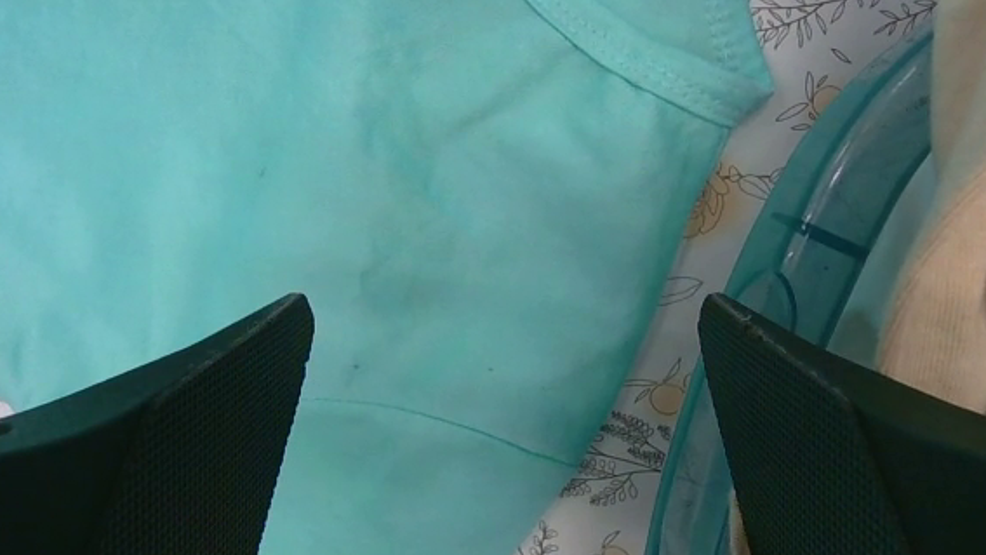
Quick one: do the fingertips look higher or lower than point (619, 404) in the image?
Higher.
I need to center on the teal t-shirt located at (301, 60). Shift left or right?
Left.
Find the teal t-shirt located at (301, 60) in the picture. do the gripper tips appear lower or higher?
Lower.
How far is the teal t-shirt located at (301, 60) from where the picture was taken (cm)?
22.1 centimetres.
